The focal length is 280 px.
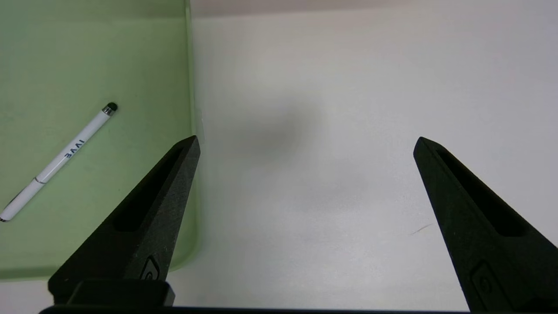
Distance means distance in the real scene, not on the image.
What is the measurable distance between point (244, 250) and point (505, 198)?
24.7 cm

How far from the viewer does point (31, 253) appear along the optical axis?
0.821 ft

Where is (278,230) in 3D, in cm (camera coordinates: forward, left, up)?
(25.7, 0.2, -6.5)

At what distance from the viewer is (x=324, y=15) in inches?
10.42

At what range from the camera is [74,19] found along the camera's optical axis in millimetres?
258

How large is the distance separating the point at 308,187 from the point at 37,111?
0.839 feet

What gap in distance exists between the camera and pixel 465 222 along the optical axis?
0.08 m

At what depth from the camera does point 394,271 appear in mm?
258

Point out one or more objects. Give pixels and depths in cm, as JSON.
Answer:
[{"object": "slim white pen", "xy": [61, 160], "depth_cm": 24.6}, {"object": "green tray", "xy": [130, 52], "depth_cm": 25.8}]

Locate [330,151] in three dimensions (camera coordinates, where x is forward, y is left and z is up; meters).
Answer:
(0.260, -0.045, 0.007)

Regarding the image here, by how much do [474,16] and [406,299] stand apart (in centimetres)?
27.4

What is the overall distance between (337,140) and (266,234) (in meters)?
0.11

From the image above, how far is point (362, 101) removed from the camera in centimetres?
26.2

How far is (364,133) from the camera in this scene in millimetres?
261

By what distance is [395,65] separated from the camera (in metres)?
0.26
